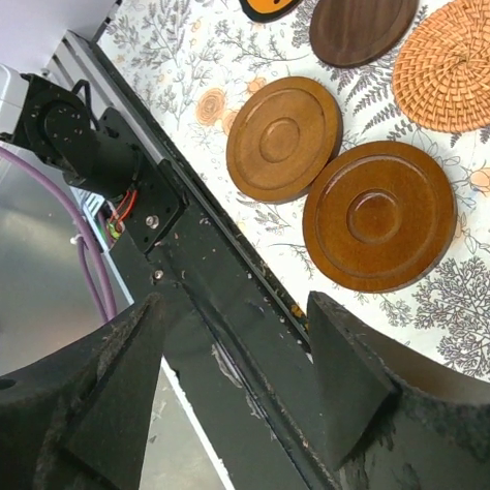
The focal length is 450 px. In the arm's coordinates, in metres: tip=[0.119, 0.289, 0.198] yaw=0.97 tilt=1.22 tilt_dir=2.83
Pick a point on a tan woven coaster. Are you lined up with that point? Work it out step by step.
Tan woven coaster: at (476, 61)
Spot straight below the gripper: (414, 329)
Error right in the picture ≈ 0.060 m
Error up in the picture ≈ 0.173 m
Picture right, in the arm's axes = (cos(yaw), sin(yaw)) = (cos(0.97), sin(0.97)) = (0.565, 0.825)
Picture up, in the arm's axes = (-sin(yaw), cos(yaw)) = (-0.825, 0.565)
Move = error right * picture right + error up * picture up = 0.060 * (0.565, 0.825) + 0.173 * (-0.825, 0.565) = (-0.109, 0.147) m
Target = tip + move = (0.119, 0.289) + (-0.109, 0.147) = (0.010, 0.436) m
Length of the move = sqrt((-0.109)^2 + 0.147^2) = 0.183 m
Lined up (within 0.02 m)? 0.183 >= 0.02, so no
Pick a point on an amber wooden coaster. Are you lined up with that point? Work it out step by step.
Amber wooden coaster: at (380, 201)
Spot straight below the gripper: (414, 329)
Error right in the picture ≈ -0.012 m
Error up in the picture ≈ 0.090 m
Picture right, in the arm's axes = (cos(yaw), sin(yaw)) = (cos(0.97), sin(0.97)) = (0.565, 0.825)
Picture up, in the arm's axes = (-sin(yaw), cos(yaw)) = (-0.825, 0.565)
Move = error right * picture right + error up * picture up = -0.012 * (0.565, 0.825) + 0.090 * (-0.825, 0.565) = (-0.081, 0.041) m
Target = tip + move = (0.119, 0.289) + (-0.081, 0.041) = (0.038, 0.330) m
Length of the move = sqrt((-0.081)^2 + 0.041^2) = 0.091 m
Lined up (within 0.02 m)? 0.091 >= 0.02, so no
